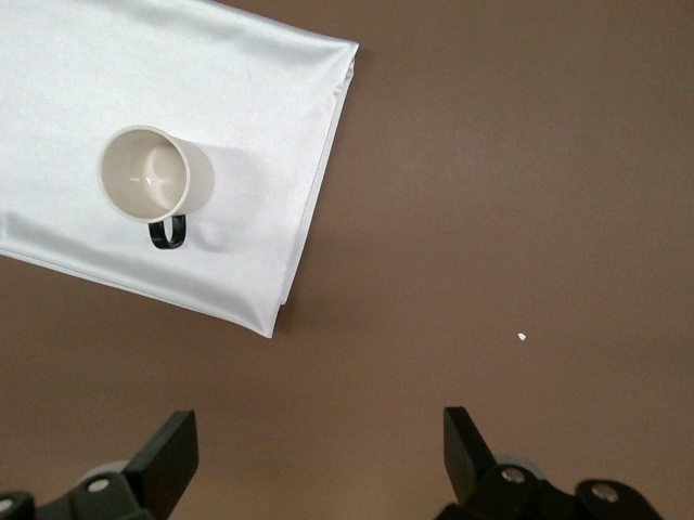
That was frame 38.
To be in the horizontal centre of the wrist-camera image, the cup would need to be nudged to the right.
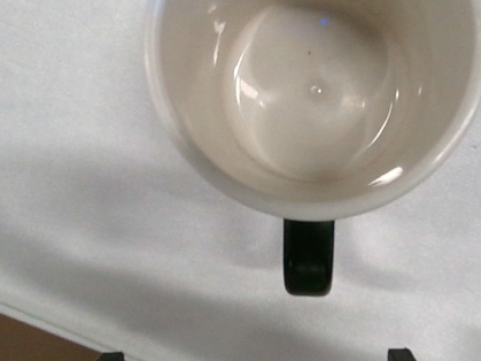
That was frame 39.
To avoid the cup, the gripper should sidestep left.
